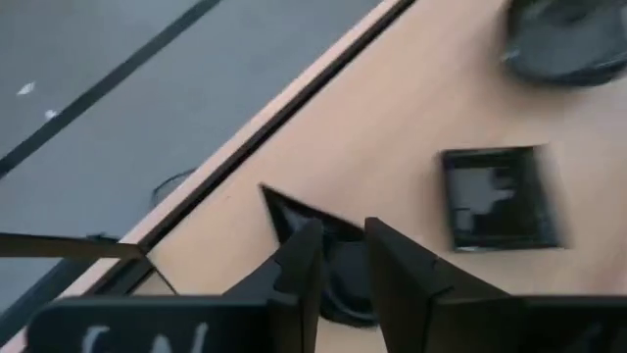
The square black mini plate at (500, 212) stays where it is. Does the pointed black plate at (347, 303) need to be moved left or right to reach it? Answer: Right
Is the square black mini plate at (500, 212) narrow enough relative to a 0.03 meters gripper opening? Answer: No
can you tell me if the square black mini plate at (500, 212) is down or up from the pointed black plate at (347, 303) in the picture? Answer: Up
